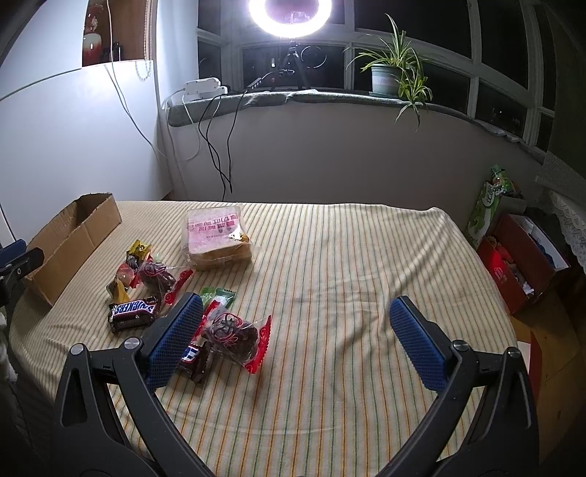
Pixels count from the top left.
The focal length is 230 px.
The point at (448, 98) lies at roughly 1016 mm from the camera.
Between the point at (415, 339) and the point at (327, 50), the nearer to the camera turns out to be the point at (415, 339).
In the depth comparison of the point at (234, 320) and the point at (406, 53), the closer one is the point at (234, 320).
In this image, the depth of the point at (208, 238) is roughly 269 mm.
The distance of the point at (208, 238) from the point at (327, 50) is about 1334 mm.
